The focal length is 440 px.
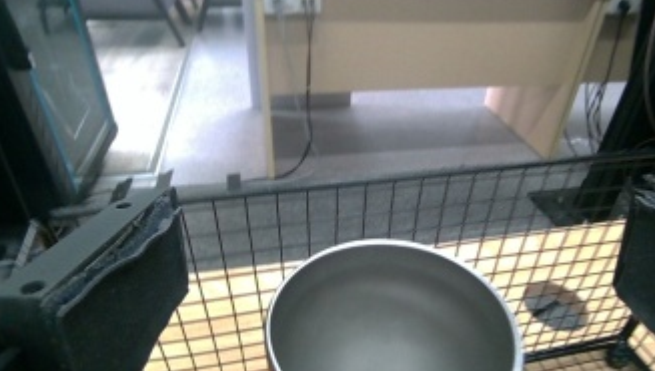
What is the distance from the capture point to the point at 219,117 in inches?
80.35

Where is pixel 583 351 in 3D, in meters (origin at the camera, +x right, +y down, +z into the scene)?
(0.181, 0.118, 0.292)

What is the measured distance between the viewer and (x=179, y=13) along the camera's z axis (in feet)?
10.441

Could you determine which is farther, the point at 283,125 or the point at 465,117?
the point at 465,117

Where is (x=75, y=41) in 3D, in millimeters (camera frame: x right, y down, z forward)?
(-818, -468, 1471)

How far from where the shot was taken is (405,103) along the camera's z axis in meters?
2.266

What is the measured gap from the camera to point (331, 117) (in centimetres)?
212.1

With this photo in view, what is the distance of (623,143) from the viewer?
1227 millimetres

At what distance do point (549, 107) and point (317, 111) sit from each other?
41.68 inches

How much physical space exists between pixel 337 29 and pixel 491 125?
3.382 ft

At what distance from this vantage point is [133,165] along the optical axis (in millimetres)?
1690

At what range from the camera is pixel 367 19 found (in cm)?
139.9

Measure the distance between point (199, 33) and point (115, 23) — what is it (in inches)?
26.22

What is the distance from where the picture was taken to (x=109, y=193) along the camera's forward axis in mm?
1542

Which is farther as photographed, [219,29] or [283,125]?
[219,29]

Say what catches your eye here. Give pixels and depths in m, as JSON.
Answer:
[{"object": "red cup", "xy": [391, 343], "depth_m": 0.196}]

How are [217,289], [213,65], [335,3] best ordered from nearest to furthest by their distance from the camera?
1. [217,289]
2. [335,3]
3. [213,65]

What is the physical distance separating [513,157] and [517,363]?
1.851m
